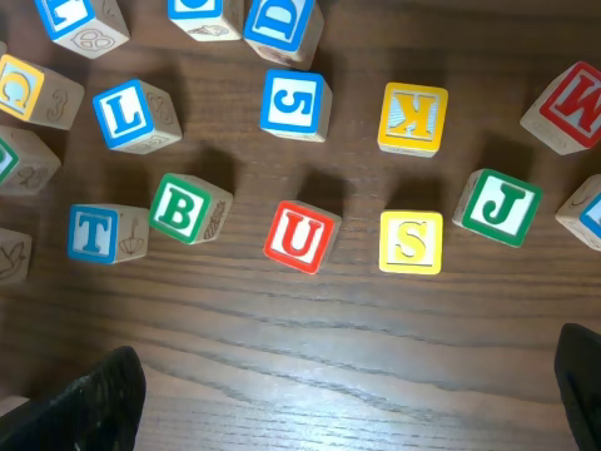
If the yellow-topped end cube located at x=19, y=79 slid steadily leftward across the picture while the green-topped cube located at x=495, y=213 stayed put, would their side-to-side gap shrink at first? no
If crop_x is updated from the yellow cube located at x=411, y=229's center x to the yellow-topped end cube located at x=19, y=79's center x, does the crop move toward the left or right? left
